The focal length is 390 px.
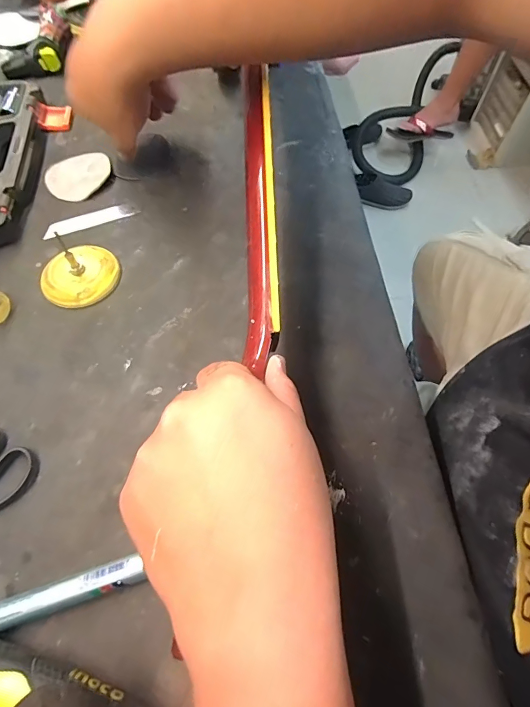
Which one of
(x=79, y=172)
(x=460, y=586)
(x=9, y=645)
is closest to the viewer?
(x=9, y=645)

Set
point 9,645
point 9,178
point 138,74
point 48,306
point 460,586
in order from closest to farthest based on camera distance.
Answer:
point 9,645 → point 460,586 → point 138,74 → point 48,306 → point 9,178

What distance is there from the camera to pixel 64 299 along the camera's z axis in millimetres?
356

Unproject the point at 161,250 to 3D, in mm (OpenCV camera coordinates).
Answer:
(-103, -102, 392)

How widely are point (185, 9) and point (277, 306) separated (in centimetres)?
20.8

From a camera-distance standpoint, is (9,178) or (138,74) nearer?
(138,74)

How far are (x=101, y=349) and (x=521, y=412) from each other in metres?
0.335

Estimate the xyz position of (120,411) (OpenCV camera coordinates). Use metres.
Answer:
(-0.115, 0.046, 0.313)

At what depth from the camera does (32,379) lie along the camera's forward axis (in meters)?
0.327

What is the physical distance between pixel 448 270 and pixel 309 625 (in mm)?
635

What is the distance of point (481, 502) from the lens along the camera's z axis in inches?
11.25

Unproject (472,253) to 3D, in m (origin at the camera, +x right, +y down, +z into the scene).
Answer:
(0.338, -0.163, 0.641)

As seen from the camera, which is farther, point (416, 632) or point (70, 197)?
point (70, 197)

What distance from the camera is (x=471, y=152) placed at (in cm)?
163.8

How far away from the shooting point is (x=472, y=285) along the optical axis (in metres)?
0.624

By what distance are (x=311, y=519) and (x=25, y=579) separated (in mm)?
213

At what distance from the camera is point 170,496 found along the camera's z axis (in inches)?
6.75

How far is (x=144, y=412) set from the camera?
1.029 feet

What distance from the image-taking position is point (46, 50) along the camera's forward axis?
507 mm

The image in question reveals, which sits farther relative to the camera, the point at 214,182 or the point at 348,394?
the point at 214,182

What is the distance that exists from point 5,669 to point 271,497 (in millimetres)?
187

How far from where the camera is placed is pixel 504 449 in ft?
0.942

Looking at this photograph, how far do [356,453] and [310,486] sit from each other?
0.135m
